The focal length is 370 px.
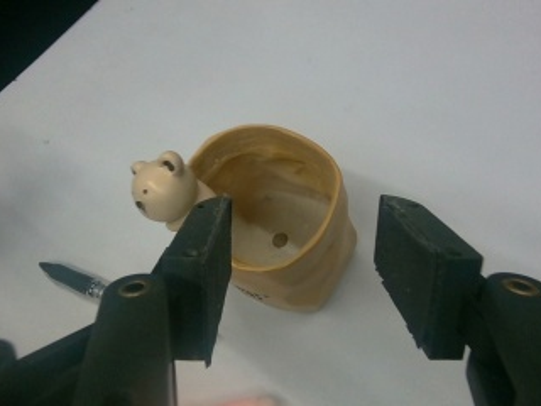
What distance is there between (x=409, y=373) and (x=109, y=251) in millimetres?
206

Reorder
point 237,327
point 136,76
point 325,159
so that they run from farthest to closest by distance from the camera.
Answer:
1. point 136,76
2. point 237,327
3. point 325,159

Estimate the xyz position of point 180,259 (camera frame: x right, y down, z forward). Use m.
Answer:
(-0.018, 0.011, 0.074)

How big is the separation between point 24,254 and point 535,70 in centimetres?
38.4

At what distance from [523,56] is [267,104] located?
17.7cm

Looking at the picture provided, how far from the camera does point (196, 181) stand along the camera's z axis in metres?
0.151

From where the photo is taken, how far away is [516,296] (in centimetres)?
6.6

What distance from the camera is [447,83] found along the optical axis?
0.817 feet

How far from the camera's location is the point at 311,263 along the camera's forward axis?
14.8cm

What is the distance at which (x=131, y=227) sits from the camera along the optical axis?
26.5 cm

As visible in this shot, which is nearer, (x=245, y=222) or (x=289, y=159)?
(x=289, y=159)

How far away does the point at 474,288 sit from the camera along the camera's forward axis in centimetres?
7.4

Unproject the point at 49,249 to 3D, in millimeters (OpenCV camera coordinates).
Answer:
(-167, 35, 277)

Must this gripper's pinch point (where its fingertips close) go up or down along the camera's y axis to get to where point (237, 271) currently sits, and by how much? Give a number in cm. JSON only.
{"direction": "down", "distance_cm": 1.9}

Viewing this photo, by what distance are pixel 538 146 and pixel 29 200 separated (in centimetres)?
37.4

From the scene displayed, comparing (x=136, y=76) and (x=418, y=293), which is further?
(x=136, y=76)

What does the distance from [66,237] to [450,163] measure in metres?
0.274

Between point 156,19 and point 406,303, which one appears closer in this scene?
point 406,303

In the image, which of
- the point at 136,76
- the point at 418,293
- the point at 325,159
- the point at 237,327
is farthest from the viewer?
the point at 136,76

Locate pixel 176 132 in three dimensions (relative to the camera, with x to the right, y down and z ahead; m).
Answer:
(-0.077, -0.057, 0.300)

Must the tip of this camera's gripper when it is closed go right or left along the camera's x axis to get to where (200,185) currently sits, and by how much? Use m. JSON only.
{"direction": "left", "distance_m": 0.038}

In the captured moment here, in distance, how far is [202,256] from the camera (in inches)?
2.96

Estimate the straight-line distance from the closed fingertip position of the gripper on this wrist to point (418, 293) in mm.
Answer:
41

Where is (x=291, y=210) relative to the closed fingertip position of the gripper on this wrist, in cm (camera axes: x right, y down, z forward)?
(0.3, -0.4, 10.5)

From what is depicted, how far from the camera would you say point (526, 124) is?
218 mm

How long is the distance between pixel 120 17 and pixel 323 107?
29.7cm

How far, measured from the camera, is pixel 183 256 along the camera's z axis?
0.247 ft
